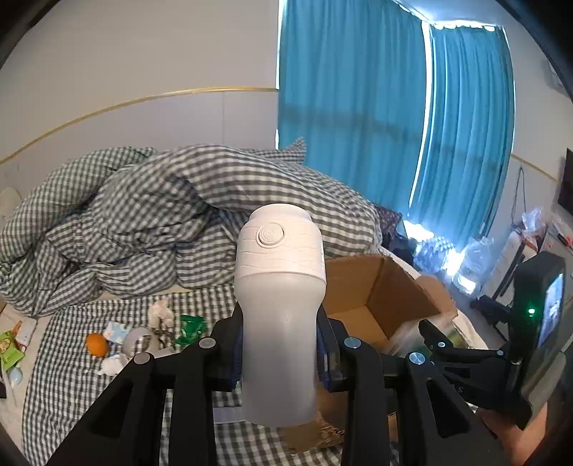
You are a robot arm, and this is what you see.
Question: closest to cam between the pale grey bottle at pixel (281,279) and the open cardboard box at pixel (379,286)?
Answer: the pale grey bottle

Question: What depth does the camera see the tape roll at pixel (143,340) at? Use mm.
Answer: 393 mm

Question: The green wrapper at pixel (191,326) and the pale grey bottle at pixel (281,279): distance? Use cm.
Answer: 39.9 cm

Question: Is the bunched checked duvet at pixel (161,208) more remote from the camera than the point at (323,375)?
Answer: yes

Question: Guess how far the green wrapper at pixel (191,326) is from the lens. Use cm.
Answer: 40.9 cm

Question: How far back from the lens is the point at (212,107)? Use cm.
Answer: 105.9 cm

